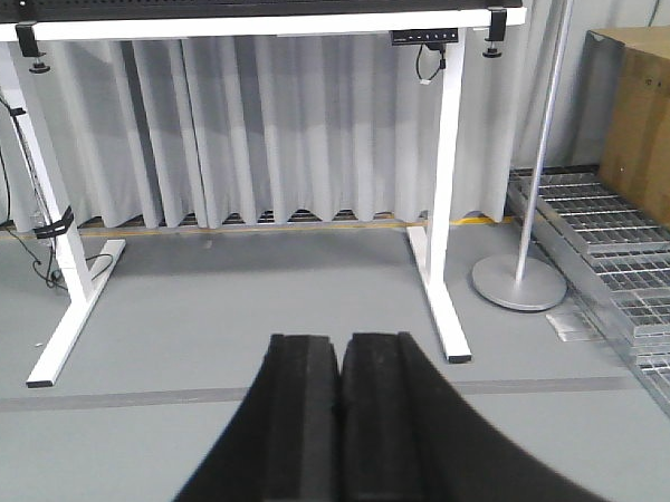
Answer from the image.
What's the straight distance from point (526,331) over to point (356,244) in centimeters? Round it. Just the number.
=> 67
Does point (622,223) appear deeper in the image than point (356,244)?
=> no
Please determine how far apart point (554,71) and point (510,230) are. I need it in centimeters. Round it. Just the number.
=> 76
Which lies at the greater depth: point (428,326) or point (313,472)?
=> point (428,326)
Who's farther from the camera here, point (526,331) or point (510,230)?
=> point (510,230)
Estimate the distance from the camera to point (554,71). I need it in centimeters. Round it. Just the number.
=> 140
